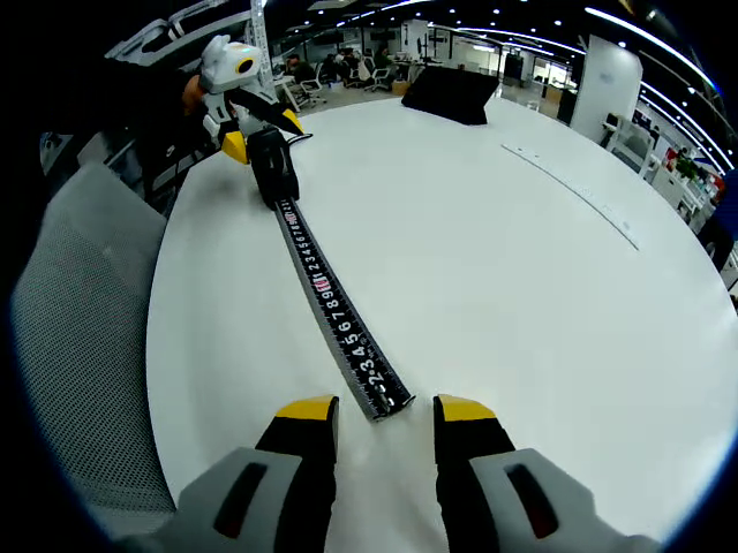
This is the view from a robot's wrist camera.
For the surface at x=325, y=244 versus the surface at x=397, y=283, closer to the camera is the surface at x=397, y=283.
In the real scene, the surface at x=340, y=85 and the surface at x=325, y=244 are separated by 219.8 inches, point to point.
Looking through the camera, the surface at x=582, y=296 is about 6.5 inches away.
The surface at x=195, y=167 appears at a camera distance of 17.1 inches.
By my estimate, the surface at x=352, y=409 is 5.3 inches from the camera.
